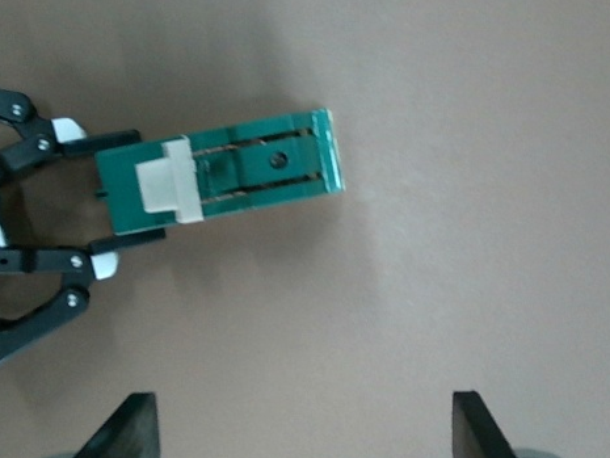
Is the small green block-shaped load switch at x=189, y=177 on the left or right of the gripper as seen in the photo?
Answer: left
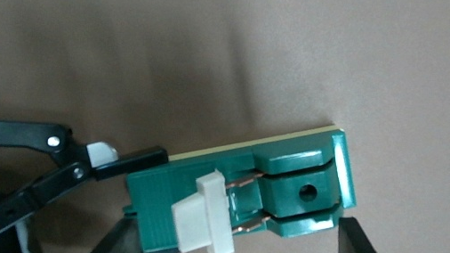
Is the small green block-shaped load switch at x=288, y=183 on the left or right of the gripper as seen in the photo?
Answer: right
